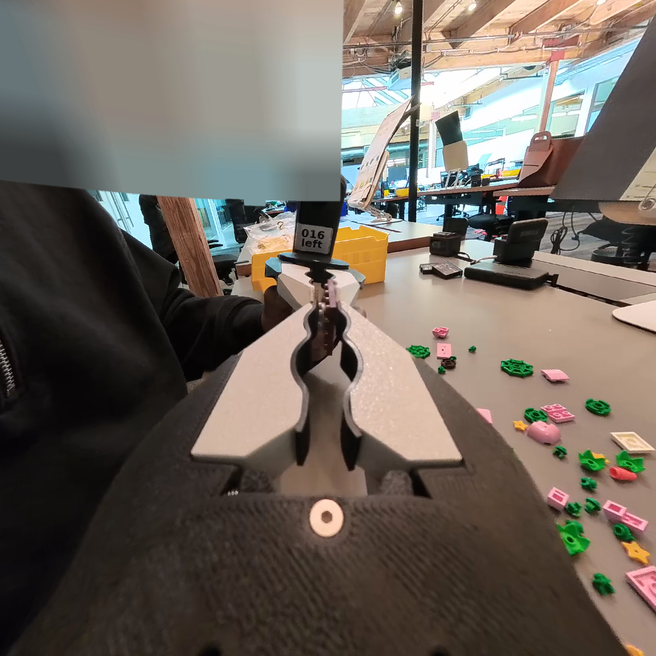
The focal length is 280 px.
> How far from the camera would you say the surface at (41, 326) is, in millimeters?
180mm.
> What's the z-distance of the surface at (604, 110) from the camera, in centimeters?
37.3cm.
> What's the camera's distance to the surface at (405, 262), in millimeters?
735mm.
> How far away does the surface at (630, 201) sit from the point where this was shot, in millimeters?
321mm.
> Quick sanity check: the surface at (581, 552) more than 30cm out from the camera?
No.
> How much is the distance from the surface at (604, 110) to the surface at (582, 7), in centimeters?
786.1cm.
